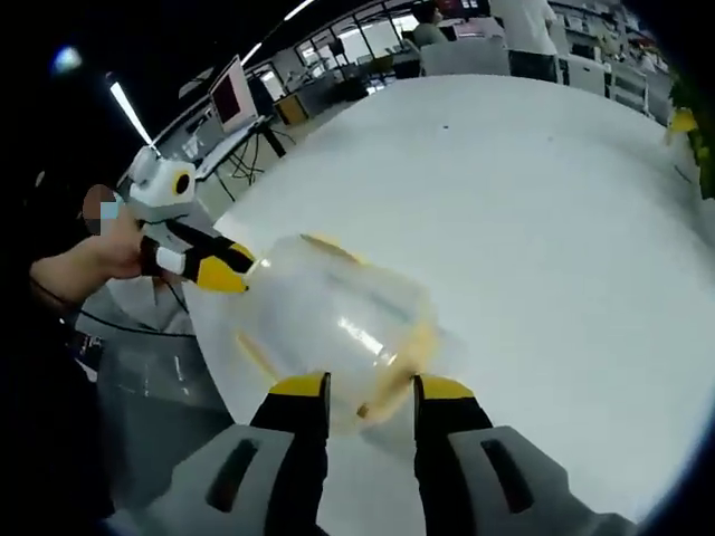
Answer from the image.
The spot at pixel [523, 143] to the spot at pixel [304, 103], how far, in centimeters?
490.7

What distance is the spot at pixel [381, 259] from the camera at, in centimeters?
26.6

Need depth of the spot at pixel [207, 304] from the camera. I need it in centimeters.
36.5

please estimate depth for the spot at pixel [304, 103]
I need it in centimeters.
374.6

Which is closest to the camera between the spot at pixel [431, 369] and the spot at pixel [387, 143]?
spot at pixel [431, 369]

